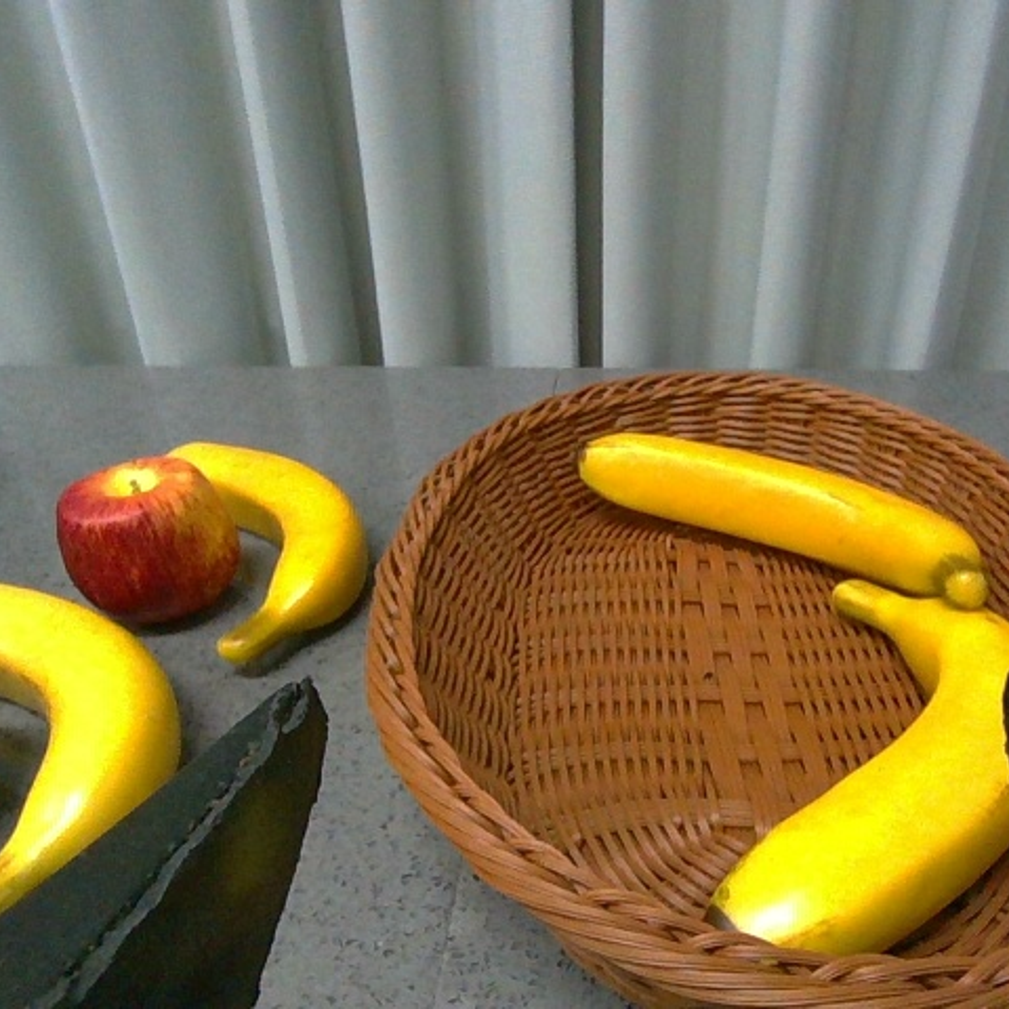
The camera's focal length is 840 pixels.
How much length does the straight banana at pixel 772,505 have?
Approximately 178 mm.

How wide must the gripper open to fit around the straight banana at pixel 772,505?
Approximately 39 mm.

Compare the depth of the straight banana at pixel 772,505 and the curved banana at pixel 907,812. Which is farther?
The straight banana.

